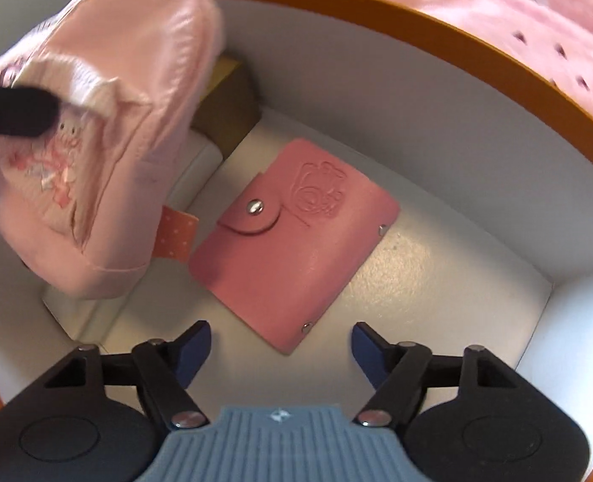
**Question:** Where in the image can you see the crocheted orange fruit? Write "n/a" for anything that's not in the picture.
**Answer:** n/a

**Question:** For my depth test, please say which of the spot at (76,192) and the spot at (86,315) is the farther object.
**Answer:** the spot at (86,315)

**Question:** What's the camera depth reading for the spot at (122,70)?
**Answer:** approx. 7.6 cm

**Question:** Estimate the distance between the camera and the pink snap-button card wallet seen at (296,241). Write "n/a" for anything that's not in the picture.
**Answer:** approx. 17.4 cm

